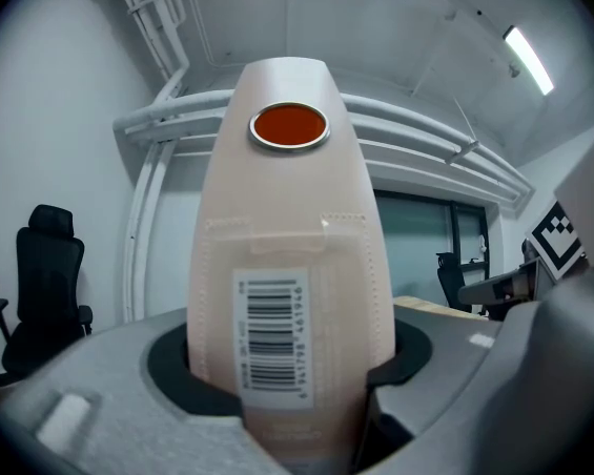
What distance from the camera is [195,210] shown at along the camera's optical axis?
120.4cm

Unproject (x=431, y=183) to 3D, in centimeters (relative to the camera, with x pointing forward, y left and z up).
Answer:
(131.1, -141.3, 53.8)

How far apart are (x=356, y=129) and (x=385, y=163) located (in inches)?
21.06

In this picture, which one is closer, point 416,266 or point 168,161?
point 168,161

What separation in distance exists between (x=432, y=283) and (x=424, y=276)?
0.17 metres

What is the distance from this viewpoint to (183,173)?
4.035 ft

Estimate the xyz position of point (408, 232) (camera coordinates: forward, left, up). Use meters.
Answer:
(1.606, -1.273, 0.034)

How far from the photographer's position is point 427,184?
1307 mm

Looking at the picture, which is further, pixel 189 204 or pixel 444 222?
pixel 444 222

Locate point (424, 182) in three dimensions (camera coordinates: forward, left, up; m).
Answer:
(1.308, -1.302, 0.538)

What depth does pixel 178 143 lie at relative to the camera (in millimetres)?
1171

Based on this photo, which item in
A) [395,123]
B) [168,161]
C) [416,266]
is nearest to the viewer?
[395,123]

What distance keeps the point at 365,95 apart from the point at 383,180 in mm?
1028

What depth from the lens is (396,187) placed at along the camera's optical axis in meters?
1.47

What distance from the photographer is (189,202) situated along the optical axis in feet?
3.97

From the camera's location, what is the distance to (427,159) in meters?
1.21

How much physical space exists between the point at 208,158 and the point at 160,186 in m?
0.50

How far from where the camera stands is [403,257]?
1576 mm

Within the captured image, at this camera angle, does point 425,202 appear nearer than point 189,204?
No

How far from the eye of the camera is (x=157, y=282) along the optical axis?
1.13 m

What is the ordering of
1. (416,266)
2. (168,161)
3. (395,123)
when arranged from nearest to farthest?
(395,123)
(168,161)
(416,266)

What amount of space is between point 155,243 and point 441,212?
127.16 inches

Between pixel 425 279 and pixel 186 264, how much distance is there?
8.061 feet
